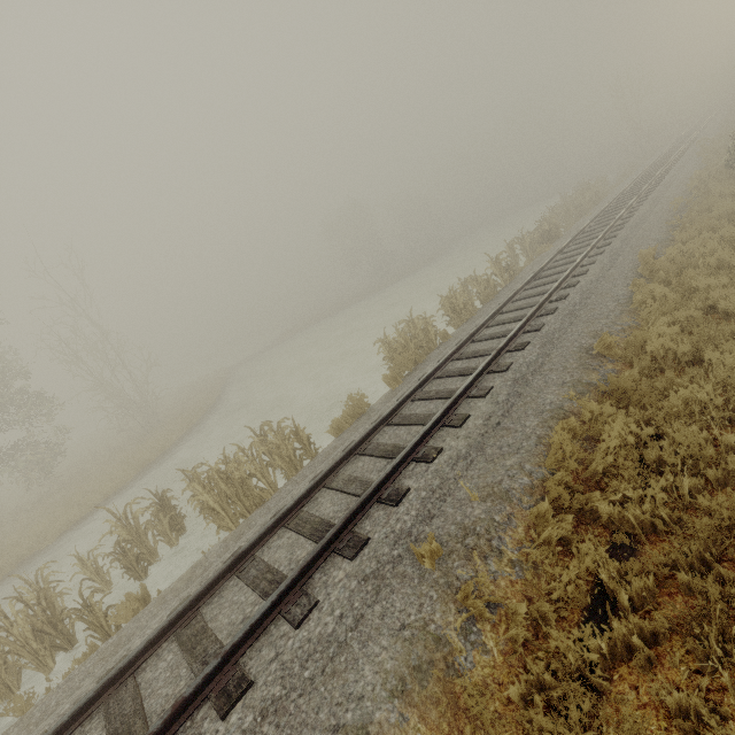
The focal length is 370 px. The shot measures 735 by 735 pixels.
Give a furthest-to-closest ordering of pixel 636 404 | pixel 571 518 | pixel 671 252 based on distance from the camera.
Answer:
1. pixel 671 252
2. pixel 636 404
3. pixel 571 518

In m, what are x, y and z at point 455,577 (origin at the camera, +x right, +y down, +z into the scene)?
(0.99, 2.37, 4.16)

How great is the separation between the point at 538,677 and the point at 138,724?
4.31 metres

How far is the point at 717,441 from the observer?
14.8 feet

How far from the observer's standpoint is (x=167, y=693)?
171 inches

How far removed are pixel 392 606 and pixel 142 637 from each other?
408cm

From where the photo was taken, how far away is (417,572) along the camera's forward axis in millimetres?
4434

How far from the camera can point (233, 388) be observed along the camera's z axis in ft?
97.2

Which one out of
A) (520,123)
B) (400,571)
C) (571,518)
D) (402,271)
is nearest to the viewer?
(571,518)

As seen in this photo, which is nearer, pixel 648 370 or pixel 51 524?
pixel 648 370

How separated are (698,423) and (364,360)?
578 inches

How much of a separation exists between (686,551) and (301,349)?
102 ft

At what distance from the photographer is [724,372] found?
4914mm

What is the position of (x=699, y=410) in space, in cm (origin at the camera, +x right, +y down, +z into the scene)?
(448, 58, 495)

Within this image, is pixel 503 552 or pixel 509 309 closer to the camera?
pixel 503 552

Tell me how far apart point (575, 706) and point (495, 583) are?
1220 millimetres

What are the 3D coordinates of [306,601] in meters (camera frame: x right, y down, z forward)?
(-0.76, 2.90, 4.56)

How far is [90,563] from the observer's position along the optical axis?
861 centimetres

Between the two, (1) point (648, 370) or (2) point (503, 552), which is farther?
(1) point (648, 370)

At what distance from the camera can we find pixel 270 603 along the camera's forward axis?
15.0 feet
